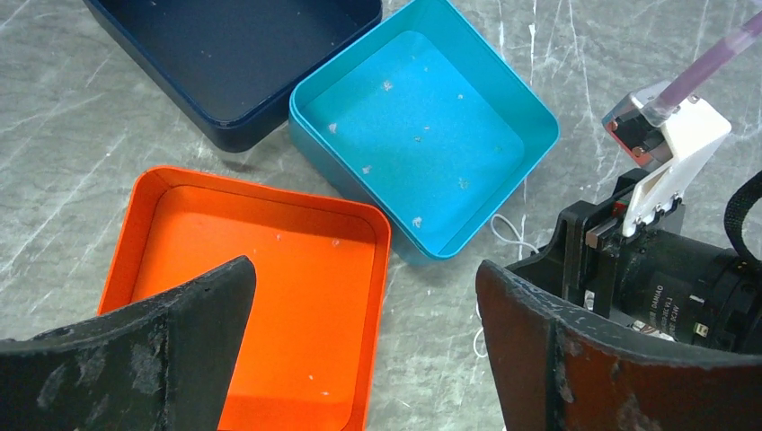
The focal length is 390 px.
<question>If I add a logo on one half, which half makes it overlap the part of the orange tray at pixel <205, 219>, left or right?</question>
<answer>left</answer>
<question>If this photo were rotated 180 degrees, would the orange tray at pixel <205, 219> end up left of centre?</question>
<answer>no</answer>
